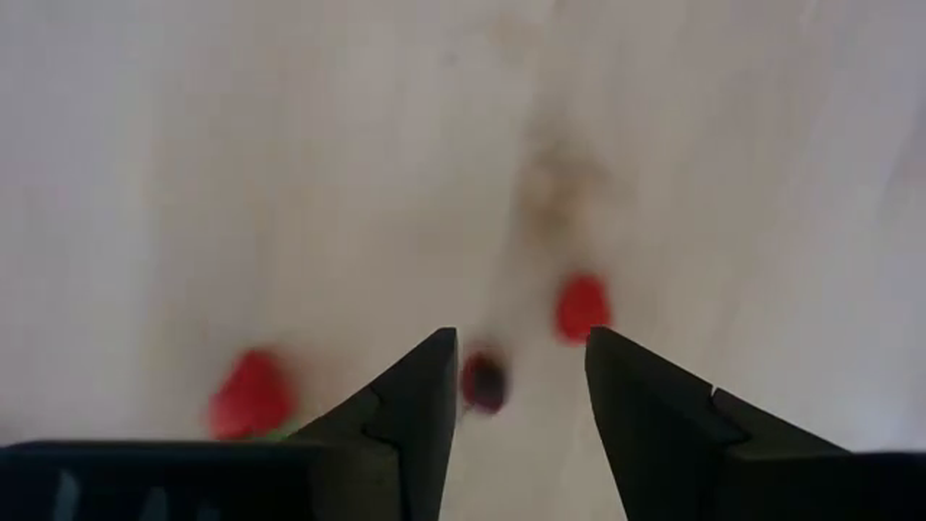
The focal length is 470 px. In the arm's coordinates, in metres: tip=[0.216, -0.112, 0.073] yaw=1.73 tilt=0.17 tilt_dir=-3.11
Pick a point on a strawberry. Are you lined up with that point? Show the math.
Strawberry: at (249, 394)
Going straight down, the gripper lands at: (487, 273)
Offset right in the picture ≈ -0.106 m
Offset up in the picture ≈ -0.054 m
Picture right, in the arm's axes = (cos(yaw), sin(yaw)) = (cos(1.73), sin(1.73)) = (-0.159, 0.987)
Picture up, in the arm's axes = (-sin(yaw), cos(yaw)) = (-0.987, -0.159)
Move = offset right × picture right + offset up × picture up = -0.106 × (-0.159, 0.987) + (-0.054) × (-0.987, -0.159) = (0.070, -0.096) m
Goal = tip + move = (0.216, -0.112) + (0.070, -0.096) = (0.286, -0.208) m
Length of the move = √(0.070² + (-0.096)²) = 0.119 m
Lined up (within 0.02 m)? 0.119 ≥ 0.02, so no
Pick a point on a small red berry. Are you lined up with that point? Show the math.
Small red berry: at (582, 307)
Going straight down, the gripper lands at: (487, 273)
Offset right in the picture ≈ 0.040 m
Offset up in the picture ≈ -0.015 m
Picture right, in the arm's axes = (cos(yaw), sin(yaw)) = (cos(1.73), sin(1.73)) = (-0.159, 0.987)
Picture up, in the arm's axes = (-sin(yaw), cos(yaw)) = (-0.987, -0.159)
Move = offset right × picture right + offset up × picture up = 0.040 × (-0.159, 0.987) + (-0.015) × (-0.987, -0.159) = (0.008, 0.042) m
Goal = tip + move = (0.216, -0.112) + (0.008, 0.042) = (0.224, -0.070) m
Length of the move = √(0.008² + 0.042²) = 0.043 m
Lined up (within 0.02 m)? 0.043 ≥ 0.02, so no
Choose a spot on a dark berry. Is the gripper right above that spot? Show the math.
Dark berry: at (485, 379)
Going straight down, the gripper lands at: (487, 273)
Offset right in the picture ≈ -0.002 m
Offset up in the picture ≈ -0.048 m
Picture right, in the arm's axes = (cos(yaw), sin(yaw)) = (cos(1.73), sin(1.73)) = (-0.159, 0.987)
Picture up, in the arm's axes = (-sin(yaw), cos(yaw)) = (-0.987, -0.159)
Move = offset right × picture right + offset up × picture up = -0.002 × (-0.159, 0.987) + (-0.048) × (-0.987, -0.159) = (0.048, 0.006) m
Goal = tip + move = (0.216, -0.112) + (0.048, 0.006) = (0.264, -0.106) m
Length of the move = √(0.048² + 0.006²) = 0.048 m
Lined up (within 0.02 m)? 0.048 ≥ 0.02, so no
